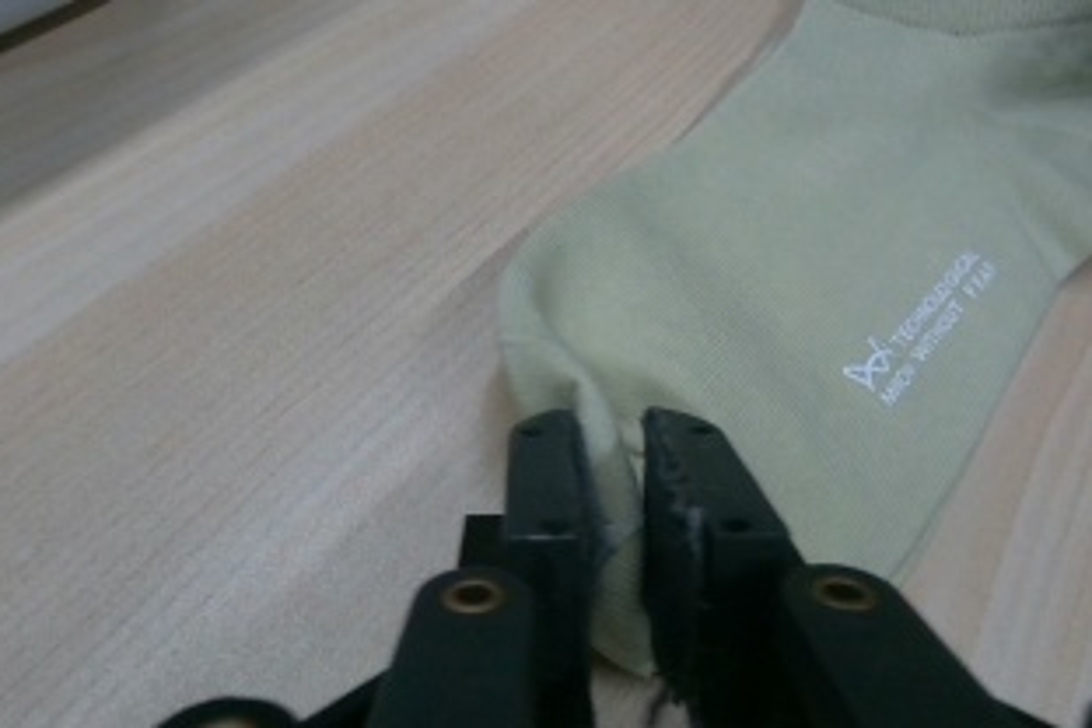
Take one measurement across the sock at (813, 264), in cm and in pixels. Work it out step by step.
Actual size ≈ 7.9 cm
Edges: (698, 127), (968, 449)
Apparent size = √((968 - 698)² + (449 - 127)²) = 420 px
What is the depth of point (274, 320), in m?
0.12
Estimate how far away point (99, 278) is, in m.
0.12
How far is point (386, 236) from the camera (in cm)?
13.5
